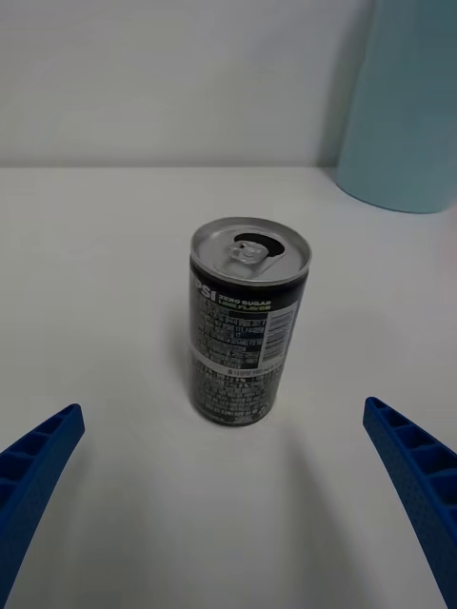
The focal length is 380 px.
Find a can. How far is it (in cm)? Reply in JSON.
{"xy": [248, 323], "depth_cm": 15.2}
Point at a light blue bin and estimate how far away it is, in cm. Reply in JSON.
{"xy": [405, 105], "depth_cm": 37.7}
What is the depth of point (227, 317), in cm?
15.2
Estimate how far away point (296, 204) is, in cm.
43.7
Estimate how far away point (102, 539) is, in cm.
15.4
